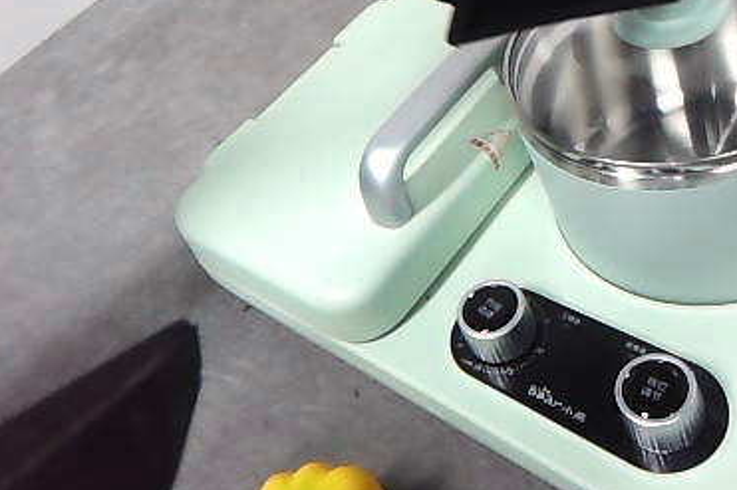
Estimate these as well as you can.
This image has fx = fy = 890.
Need the left-right offset of the black control strip wrt the fingertips.
right 3.8 centimeters
The steel pot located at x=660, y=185 is on the left or the right of the end effector?
right
remaining TCP advance to the steel pot?
approx. 21.2 centimeters
What's the approach distance from the fingertips to the black control strip?
approx. 21.9 centimeters
